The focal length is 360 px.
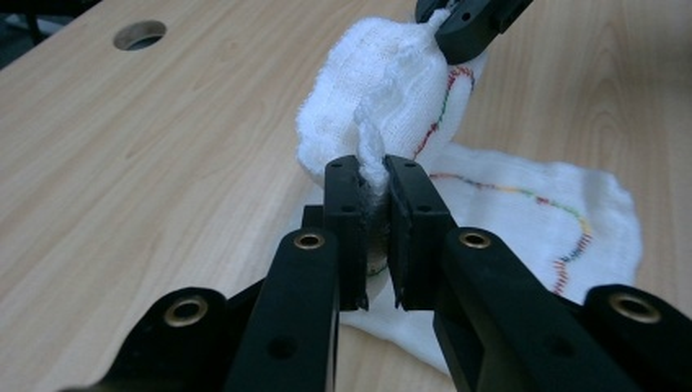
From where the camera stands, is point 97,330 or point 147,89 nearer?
point 97,330

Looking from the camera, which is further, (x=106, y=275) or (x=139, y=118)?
(x=139, y=118)

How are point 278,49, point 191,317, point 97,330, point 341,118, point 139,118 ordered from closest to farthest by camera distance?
1. point 191,317
2. point 341,118
3. point 97,330
4. point 139,118
5. point 278,49

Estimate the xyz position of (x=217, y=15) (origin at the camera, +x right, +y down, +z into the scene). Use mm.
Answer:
(-126, -177, 345)

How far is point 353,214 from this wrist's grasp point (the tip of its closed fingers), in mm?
30

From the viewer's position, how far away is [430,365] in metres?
0.165

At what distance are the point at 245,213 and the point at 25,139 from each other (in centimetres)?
19.1

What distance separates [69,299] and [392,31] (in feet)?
0.702

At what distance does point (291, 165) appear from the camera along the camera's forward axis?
23.6cm

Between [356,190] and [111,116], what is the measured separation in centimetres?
26.7

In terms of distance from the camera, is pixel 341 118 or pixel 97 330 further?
pixel 97 330

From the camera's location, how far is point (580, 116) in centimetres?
24.9

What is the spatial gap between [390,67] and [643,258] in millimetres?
179

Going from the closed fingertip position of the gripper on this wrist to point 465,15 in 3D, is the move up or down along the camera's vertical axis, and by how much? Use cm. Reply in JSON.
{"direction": "up", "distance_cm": 6.3}

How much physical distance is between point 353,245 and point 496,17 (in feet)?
0.367

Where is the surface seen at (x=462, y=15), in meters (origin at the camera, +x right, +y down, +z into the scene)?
(0.043, -0.067, 0.131)

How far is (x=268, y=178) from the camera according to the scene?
0.231 m

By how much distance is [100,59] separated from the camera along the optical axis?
1.033 feet

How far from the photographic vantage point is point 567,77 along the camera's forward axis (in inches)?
10.72

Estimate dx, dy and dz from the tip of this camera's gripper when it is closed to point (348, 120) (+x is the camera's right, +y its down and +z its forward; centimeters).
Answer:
(-0.4, -2.1, 1.1)

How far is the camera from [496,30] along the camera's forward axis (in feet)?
0.457

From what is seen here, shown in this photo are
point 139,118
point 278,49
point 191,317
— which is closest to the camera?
point 191,317

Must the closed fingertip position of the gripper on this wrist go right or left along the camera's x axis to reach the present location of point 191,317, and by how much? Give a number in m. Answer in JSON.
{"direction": "left", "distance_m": 0.031}

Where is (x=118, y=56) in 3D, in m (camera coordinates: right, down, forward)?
(-0.205, -0.126, 0.315)

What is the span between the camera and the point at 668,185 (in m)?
0.213

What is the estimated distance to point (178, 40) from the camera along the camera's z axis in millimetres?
325

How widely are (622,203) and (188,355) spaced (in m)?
0.242
